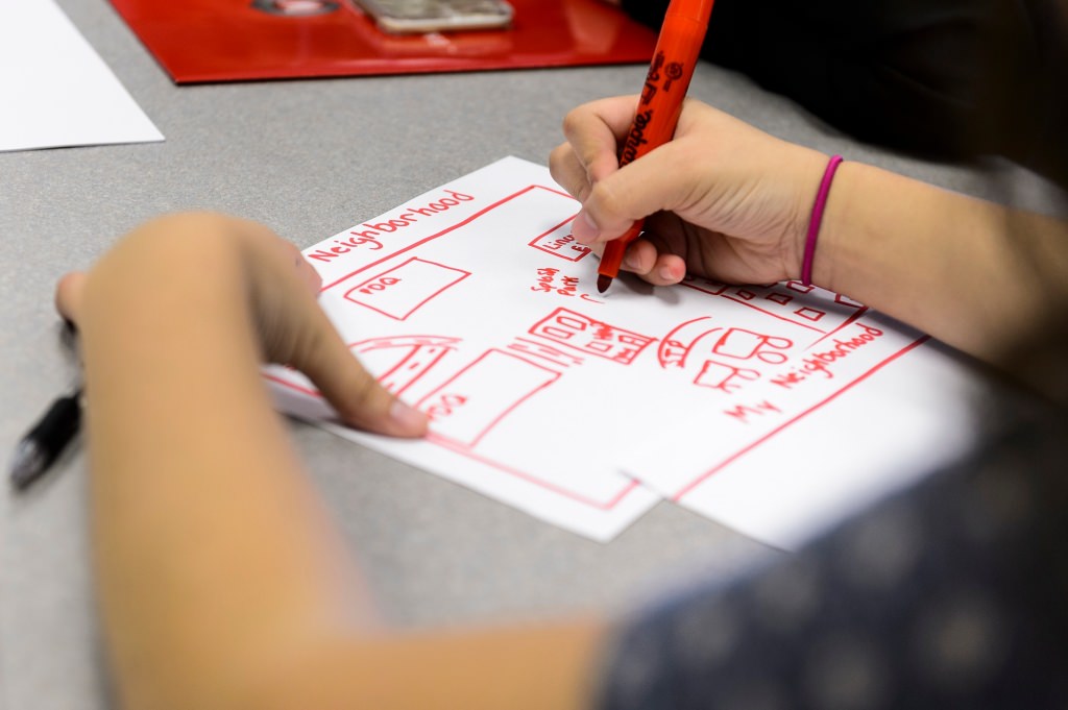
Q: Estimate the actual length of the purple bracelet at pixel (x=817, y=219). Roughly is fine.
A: roughly 0.05 m
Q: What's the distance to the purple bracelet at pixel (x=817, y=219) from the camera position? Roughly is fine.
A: roughly 0.65 m
